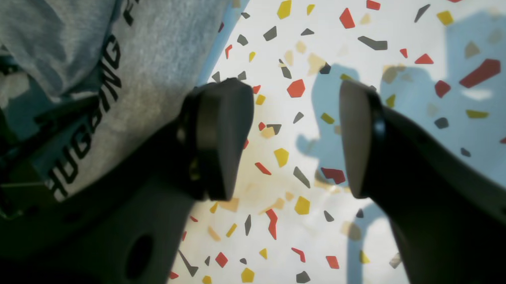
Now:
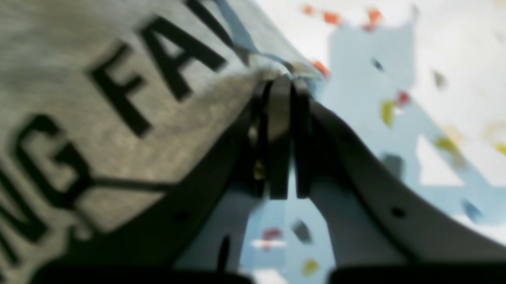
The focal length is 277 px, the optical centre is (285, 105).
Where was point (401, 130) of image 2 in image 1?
out of view
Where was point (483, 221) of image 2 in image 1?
out of view
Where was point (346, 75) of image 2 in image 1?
out of view
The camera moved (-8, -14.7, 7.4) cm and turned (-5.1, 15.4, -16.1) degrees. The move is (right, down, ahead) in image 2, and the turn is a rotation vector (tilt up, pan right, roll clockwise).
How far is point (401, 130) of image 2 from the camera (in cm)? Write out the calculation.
Match in image 1: out of view, so can't triangulate
Estimated depth ~ 13.6 cm
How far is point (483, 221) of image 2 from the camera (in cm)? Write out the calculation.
Match in image 1: out of view, so can't triangulate
Estimated depth ~ 13.3 cm
